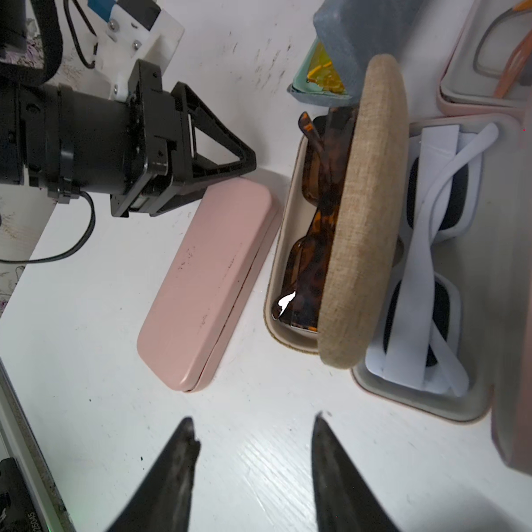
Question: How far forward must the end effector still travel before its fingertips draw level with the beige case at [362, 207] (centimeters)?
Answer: approx. 7.5 centimetres

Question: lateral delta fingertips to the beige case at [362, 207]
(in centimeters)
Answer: right 5.5 centimetres

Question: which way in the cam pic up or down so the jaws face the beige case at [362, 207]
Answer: up

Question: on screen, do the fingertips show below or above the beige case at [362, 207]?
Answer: below

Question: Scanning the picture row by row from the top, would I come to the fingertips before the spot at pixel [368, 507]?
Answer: yes

